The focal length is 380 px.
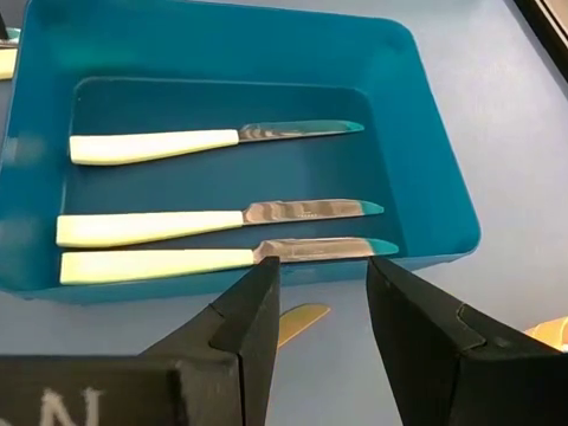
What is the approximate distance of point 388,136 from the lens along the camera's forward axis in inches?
12.27

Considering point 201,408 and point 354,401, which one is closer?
point 201,408

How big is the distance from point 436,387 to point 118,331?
20.4cm

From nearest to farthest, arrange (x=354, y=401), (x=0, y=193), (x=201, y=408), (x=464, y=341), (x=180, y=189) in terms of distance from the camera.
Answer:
(x=201, y=408)
(x=464, y=341)
(x=0, y=193)
(x=354, y=401)
(x=180, y=189)

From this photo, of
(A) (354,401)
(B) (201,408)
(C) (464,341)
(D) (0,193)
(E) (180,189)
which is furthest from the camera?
(E) (180,189)

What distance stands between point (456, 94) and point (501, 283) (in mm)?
186

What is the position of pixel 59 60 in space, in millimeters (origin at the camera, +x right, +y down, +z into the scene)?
(-149, -101, 259)

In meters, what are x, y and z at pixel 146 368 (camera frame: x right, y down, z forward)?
(-0.012, 0.014, 0.034)

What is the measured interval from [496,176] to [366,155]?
0.124 meters

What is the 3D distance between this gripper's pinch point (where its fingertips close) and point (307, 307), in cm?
15.2

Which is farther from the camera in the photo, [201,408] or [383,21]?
[383,21]

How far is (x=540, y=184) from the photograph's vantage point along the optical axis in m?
0.341

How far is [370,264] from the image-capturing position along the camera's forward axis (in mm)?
103

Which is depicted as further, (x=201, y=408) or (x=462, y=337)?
(x=462, y=337)

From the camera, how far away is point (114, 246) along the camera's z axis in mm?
245

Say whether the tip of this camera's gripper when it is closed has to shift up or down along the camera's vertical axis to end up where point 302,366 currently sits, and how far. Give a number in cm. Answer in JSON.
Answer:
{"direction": "down", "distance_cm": 7.7}

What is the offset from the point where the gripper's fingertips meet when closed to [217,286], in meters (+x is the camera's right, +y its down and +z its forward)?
(-0.054, 0.027, 0.124)

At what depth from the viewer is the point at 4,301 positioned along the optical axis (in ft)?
0.728

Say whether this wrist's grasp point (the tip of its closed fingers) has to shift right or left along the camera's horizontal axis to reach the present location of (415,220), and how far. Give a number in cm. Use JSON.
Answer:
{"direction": "right", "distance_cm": 8.2}

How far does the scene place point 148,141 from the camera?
0.267 m

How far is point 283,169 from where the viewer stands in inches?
11.50

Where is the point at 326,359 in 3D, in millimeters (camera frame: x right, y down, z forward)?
(27, 92, 244)

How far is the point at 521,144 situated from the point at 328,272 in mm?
252

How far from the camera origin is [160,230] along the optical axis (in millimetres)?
245

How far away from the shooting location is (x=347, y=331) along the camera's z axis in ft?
0.830

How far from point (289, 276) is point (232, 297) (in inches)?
6.13

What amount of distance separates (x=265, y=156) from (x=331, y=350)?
0.480 ft
